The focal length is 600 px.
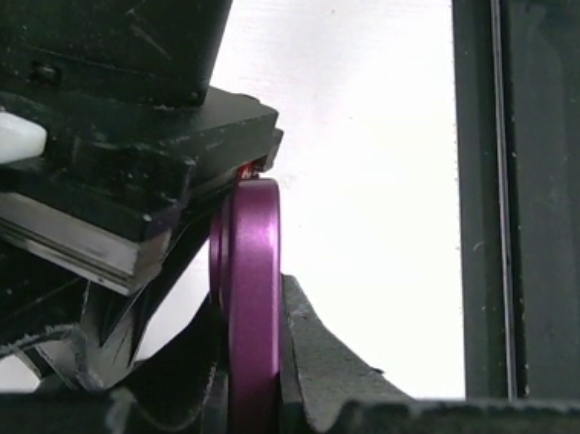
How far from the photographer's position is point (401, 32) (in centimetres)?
40.6

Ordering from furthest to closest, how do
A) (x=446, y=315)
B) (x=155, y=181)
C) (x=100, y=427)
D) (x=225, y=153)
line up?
1. (x=446, y=315)
2. (x=225, y=153)
3. (x=155, y=181)
4. (x=100, y=427)

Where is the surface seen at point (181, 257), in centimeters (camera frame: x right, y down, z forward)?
(-3.1, 1.2, 17.2)

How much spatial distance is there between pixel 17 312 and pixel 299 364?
43 mm

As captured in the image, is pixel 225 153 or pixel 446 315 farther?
pixel 446 315

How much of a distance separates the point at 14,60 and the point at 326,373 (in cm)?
6.4

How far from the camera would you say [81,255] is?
0.079 m

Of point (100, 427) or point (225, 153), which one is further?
point (225, 153)

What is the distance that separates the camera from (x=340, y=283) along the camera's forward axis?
0.369 metres

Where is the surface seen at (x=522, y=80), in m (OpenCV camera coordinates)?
(0.158, -0.093, 0.413)

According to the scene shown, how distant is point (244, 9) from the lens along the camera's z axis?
0.389m

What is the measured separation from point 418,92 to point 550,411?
0.385 metres

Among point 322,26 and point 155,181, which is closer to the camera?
point 155,181

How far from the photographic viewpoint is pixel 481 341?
380 mm

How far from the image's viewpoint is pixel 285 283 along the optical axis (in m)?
0.135

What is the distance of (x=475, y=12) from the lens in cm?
42.2

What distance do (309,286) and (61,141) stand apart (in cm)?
29.9

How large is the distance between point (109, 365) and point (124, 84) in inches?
3.99

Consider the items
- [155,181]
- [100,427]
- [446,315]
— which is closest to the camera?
[100,427]

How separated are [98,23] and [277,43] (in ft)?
1.021

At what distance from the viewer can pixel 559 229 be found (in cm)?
39.7

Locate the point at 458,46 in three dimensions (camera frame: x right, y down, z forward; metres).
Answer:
(0.115, -0.117, 0.415)

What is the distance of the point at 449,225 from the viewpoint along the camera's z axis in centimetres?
38.8
